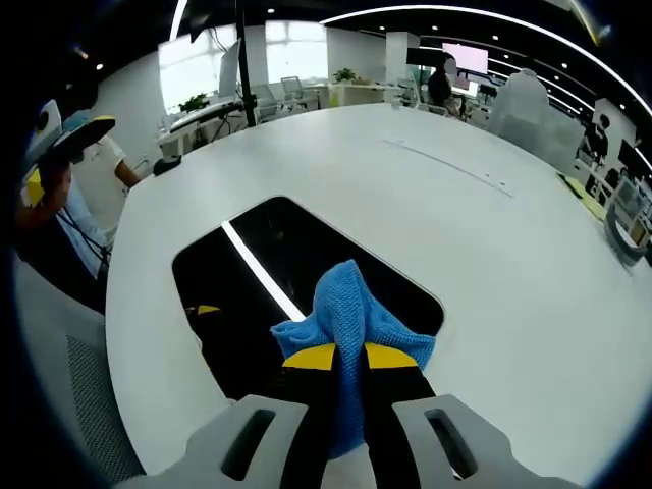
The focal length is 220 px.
Which object, the point at (x=340, y=131) or the point at (x=493, y=254), has more distance to the camera?
point at (x=340, y=131)
The point at (x=462, y=346) or the point at (x=331, y=104): which one is farther away from the camera?
point at (x=331, y=104)
Say which is more distant from the camera: the point at (x=467, y=163) or the point at (x=256, y=290).
point at (x=467, y=163)
What's the z-distance of the point at (x=352, y=319) from the camera? Report lengths in cm. Digits only.
11.4
In the actual world, the point at (x=331, y=104) is how far from the point at (x=462, y=346)? Report lengths in cm. Digits only.
414.7
Could you tell me how far apart the point at (x=352, y=319) and the point at (x=340, y=131) really are? Report lengths in cm. Digits only.
48.5
